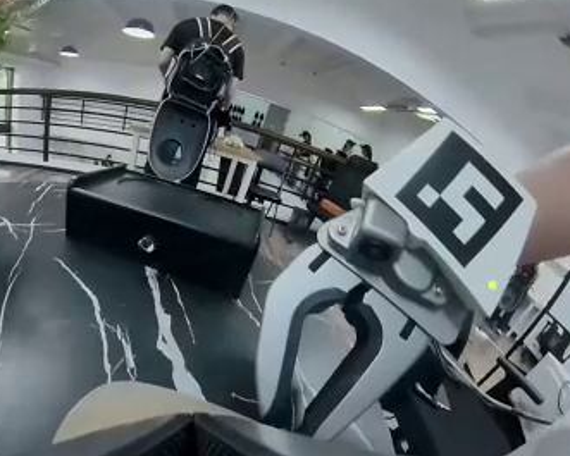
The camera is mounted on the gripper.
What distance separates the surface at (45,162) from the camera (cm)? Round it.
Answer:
234 centimetres
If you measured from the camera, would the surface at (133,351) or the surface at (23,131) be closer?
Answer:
The surface at (133,351)
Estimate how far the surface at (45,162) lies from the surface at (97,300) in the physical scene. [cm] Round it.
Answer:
356 centimetres
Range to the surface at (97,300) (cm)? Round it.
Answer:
20 centimetres
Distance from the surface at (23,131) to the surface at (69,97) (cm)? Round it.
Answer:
113 centimetres
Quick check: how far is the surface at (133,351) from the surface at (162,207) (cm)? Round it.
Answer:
18 centimetres
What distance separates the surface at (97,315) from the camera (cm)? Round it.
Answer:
18 centimetres
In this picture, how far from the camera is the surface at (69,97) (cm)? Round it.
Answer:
243 centimetres
